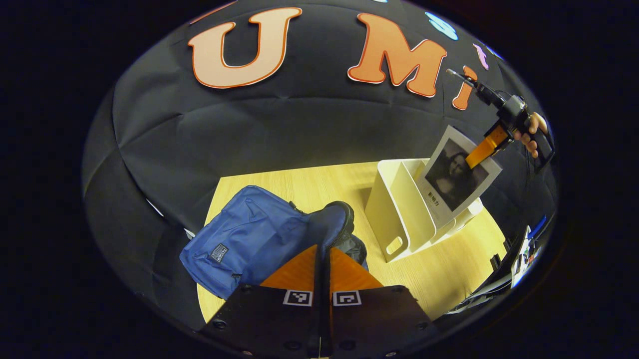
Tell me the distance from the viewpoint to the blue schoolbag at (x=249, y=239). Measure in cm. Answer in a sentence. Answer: From where the picture was taken, the blue schoolbag at (x=249, y=239) is about 32.0 centimeters away.
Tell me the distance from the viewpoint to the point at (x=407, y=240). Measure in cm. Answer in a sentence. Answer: From where the picture was taken, the point at (x=407, y=240) is about 27.3 centimeters away.
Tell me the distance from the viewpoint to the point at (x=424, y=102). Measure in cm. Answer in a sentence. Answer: From where the picture was taken, the point at (x=424, y=102) is about 43.2 centimeters away.
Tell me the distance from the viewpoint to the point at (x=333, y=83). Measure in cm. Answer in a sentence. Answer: From where the picture was taken, the point at (x=333, y=83) is about 36.2 centimeters away.
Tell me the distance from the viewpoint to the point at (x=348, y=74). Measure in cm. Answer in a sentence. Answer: From where the picture was taken, the point at (x=348, y=74) is about 33.1 centimeters away.
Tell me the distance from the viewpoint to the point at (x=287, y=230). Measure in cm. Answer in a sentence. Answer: From where the picture was taken, the point at (x=287, y=230) is about 35.2 centimeters away.
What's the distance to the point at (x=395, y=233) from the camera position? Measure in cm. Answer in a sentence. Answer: The distance between the lens and the point at (x=395, y=233) is 32.2 centimeters.
